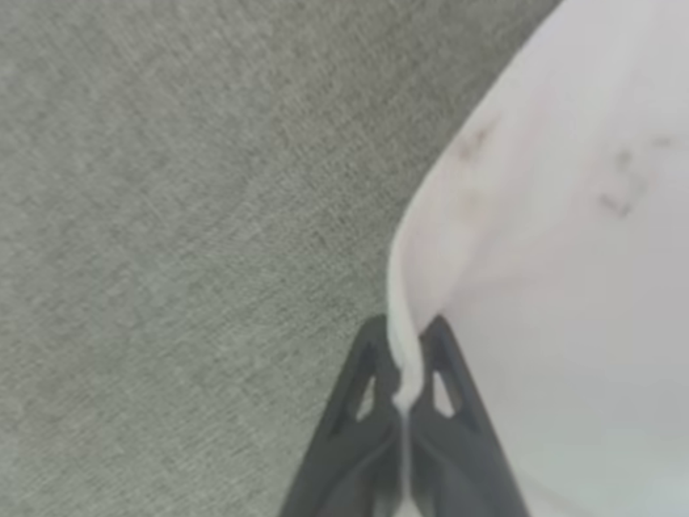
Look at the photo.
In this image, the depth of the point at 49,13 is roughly 135 millimeters.
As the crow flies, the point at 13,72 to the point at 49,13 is 15 millimeters.
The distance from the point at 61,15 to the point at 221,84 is 36 millimeters.
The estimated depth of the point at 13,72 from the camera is 140 millimeters.
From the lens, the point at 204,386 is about 140 millimeters away.
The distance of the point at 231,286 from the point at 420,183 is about 44 millimeters.
